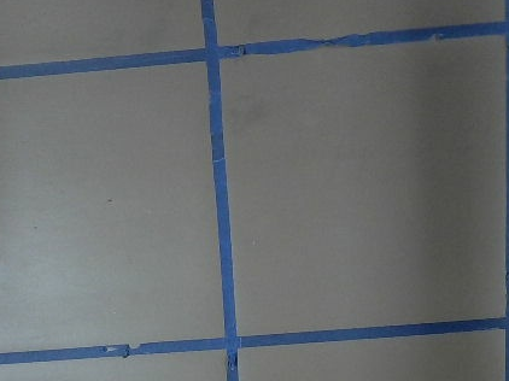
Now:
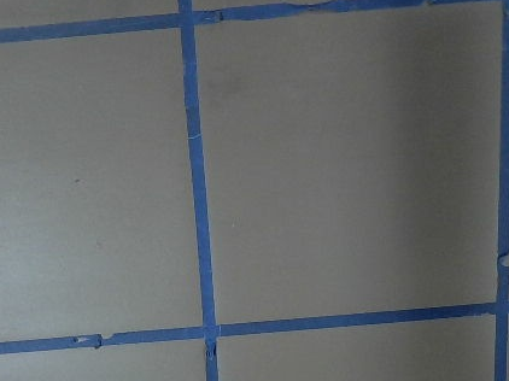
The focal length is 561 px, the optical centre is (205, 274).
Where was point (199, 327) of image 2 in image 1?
[221, 338]
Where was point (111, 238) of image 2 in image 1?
[140, 253]
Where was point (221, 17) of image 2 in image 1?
[244, 52]
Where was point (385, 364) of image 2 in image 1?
[399, 376]
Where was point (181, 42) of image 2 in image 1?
[207, 74]
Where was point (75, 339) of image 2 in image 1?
[104, 348]
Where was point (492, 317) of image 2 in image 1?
[502, 332]
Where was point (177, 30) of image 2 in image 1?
[204, 64]
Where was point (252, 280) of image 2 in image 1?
[272, 294]
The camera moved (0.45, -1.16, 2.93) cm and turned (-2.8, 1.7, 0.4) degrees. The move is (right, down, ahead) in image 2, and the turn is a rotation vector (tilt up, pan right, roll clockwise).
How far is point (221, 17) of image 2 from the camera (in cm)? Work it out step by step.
Match in image 1: (244, 52)
Lens distortion: small
Without the rotation = (244, 52) rotated by (2.8, -1.7, -0.4) degrees = (226, 20)
Shift in x = 226 - 221 = 5 px, too small to triangulate
Estimated depth: about 41.2 cm
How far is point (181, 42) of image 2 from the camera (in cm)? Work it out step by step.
Match in image 1: (207, 74)
Lens distortion: small
Without the rotation = (207, 74) rotated by (2.8, -1.7, -0.4) degrees = (189, 42)
Shift in x = 189 - 181 = 8 px, too small to triangulate
Estimated depth: about 41.5 cm
